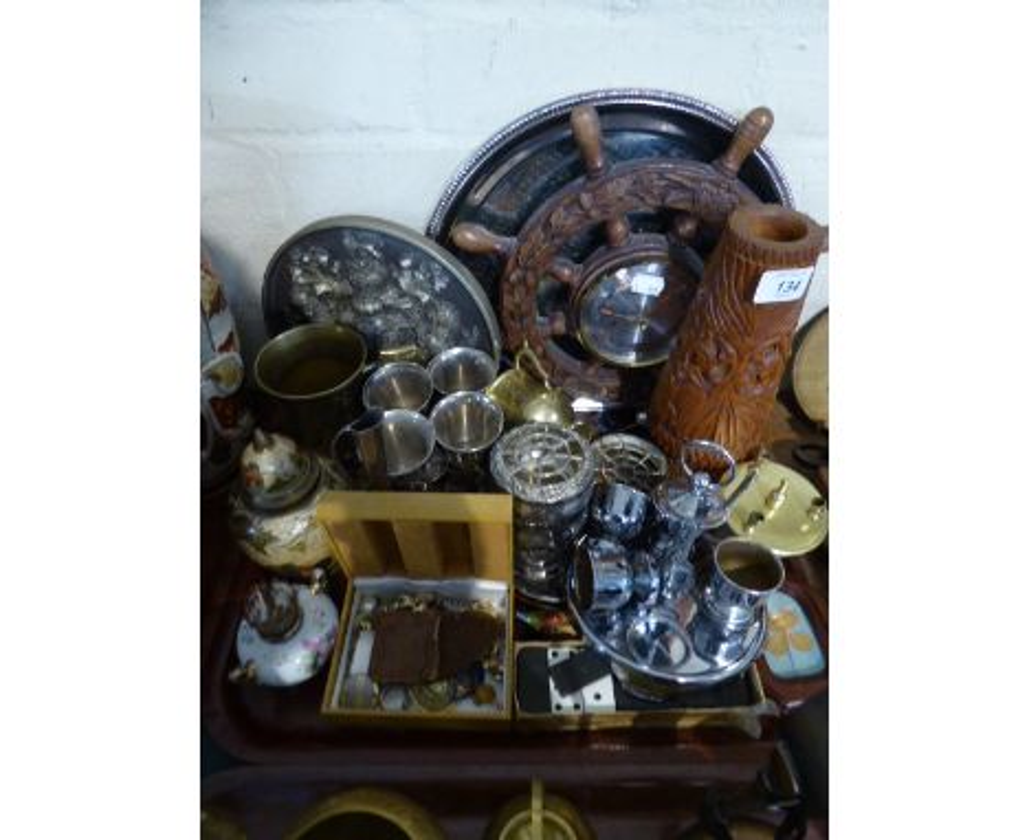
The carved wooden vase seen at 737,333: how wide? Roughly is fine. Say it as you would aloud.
Ninety-one millimetres
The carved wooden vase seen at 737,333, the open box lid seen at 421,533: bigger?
The carved wooden vase
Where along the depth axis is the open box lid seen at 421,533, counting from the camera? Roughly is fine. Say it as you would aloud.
Six hundred eighteen millimetres
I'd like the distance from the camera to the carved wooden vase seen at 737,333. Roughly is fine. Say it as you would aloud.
Six hundred forty-nine millimetres
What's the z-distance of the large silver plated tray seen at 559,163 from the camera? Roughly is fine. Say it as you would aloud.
Seven hundred eight millimetres
